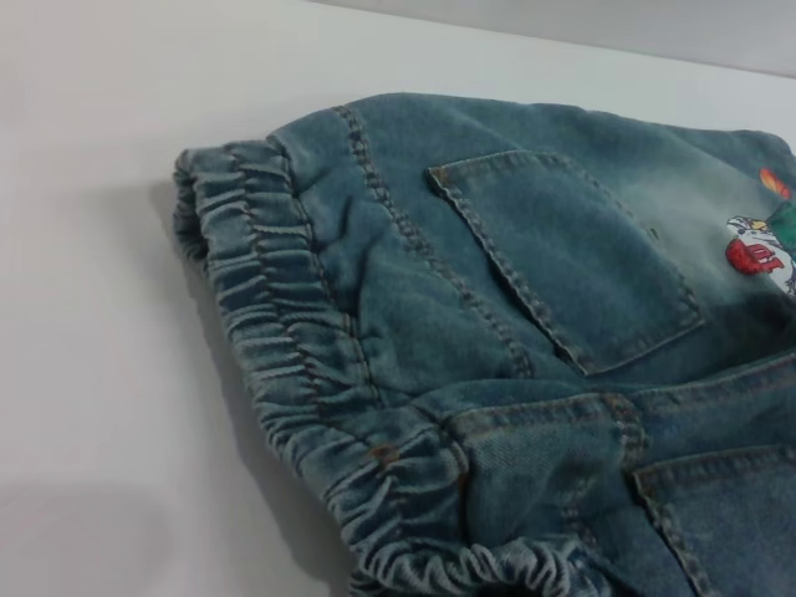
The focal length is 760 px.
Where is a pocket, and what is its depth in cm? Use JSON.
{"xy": [590, 276], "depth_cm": 43.2}
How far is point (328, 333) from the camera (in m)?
0.323
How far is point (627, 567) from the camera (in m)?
0.315
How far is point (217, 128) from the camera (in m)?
0.394
